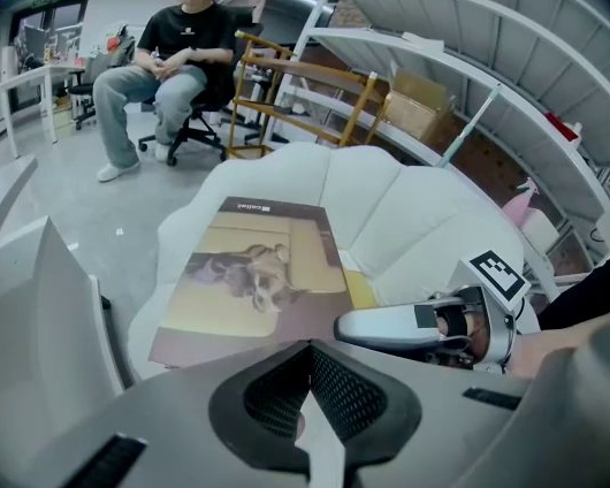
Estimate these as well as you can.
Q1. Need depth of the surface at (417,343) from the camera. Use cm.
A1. 11 cm

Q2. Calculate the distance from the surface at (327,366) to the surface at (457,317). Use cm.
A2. 13 cm

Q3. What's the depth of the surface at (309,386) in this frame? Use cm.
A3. 9 cm

